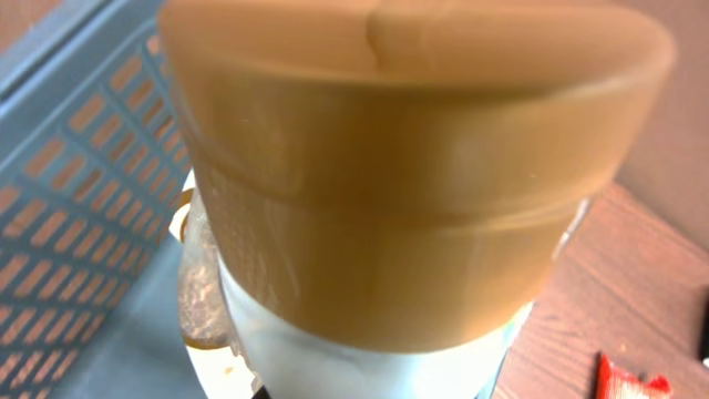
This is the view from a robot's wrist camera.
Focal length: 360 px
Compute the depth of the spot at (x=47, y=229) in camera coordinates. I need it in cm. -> approximately 25.2 cm
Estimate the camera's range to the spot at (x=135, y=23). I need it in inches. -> approximately 8.9 in
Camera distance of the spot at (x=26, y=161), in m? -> approximately 0.212 m
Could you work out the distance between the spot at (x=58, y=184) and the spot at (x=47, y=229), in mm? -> approximately 38 mm
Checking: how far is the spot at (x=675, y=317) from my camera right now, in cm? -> approximately 52.3 cm
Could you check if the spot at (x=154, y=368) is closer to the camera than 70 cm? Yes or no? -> yes
